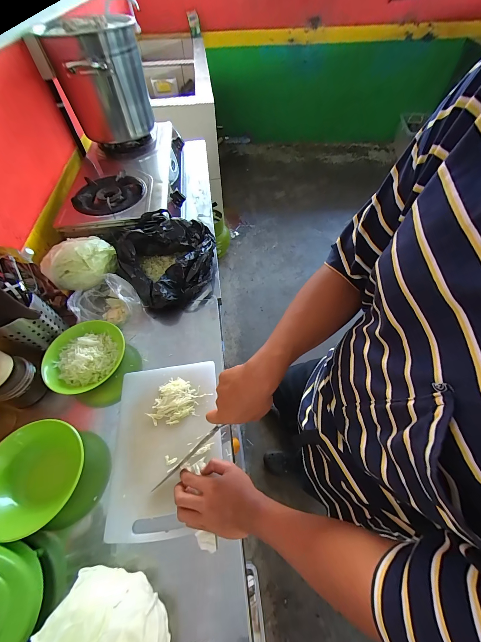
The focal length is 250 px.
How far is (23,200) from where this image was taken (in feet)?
2.270

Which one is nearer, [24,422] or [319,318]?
[319,318]

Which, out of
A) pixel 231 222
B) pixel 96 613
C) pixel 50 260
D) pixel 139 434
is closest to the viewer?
pixel 96 613

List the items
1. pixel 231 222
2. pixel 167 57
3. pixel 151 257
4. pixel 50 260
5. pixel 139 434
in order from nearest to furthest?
pixel 139 434
pixel 50 260
pixel 151 257
pixel 167 57
pixel 231 222

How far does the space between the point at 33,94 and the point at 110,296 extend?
65.1 centimetres

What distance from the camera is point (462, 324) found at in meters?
0.190

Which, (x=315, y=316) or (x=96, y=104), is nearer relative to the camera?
(x=315, y=316)

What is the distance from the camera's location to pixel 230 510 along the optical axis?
402mm

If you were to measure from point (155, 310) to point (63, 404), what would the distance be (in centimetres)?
31.3

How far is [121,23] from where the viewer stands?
68.3cm

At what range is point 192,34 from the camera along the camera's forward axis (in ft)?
5.476

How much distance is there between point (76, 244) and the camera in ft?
2.163

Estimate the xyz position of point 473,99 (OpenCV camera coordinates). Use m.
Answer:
(0.186, -0.178, 0.202)

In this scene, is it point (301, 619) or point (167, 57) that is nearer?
point (301, 619)

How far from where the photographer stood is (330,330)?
1.301 ft

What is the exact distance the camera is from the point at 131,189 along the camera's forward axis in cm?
77.7

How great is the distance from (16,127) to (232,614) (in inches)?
49.46

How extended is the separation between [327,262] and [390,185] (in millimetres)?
128

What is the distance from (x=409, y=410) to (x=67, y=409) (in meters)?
0.708

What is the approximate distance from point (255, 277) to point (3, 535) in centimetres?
158.5

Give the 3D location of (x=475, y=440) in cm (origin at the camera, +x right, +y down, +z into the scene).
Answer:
(16.2, 8.2, 17.3)

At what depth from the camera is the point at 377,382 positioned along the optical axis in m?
0.279

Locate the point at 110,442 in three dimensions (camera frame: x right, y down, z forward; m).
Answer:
(-0.264, 0.245, 0.511)
